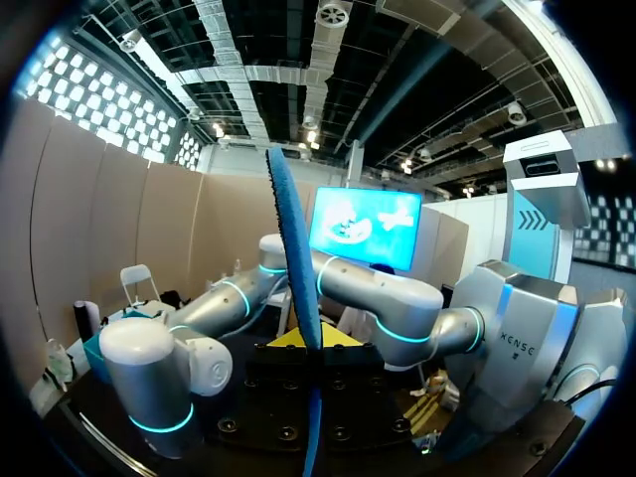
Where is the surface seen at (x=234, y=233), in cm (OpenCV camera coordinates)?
(-98.7, -12.3, 238.3)

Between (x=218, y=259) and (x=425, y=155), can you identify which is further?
(x=425, y=155)

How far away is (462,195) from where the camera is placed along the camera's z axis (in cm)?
659.5

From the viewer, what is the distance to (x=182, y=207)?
2241 mm

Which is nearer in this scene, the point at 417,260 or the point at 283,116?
the point at 417,260

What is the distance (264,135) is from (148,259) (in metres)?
5.810

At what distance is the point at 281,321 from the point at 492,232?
9.387ft

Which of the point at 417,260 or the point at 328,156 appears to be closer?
the point at 417,260

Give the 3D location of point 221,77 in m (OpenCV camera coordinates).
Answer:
(-2.094, -3.654, 3.171)

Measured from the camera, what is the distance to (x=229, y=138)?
22.218 feet

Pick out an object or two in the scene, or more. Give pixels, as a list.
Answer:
- insole (299,279)

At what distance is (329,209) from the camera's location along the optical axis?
2.021 metres

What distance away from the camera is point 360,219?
184.1 centimetres

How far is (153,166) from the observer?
5.883ft

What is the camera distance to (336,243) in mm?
1979

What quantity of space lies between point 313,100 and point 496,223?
14.691 ft

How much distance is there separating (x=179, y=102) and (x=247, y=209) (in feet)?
19.592

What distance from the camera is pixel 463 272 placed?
2481 millimetres
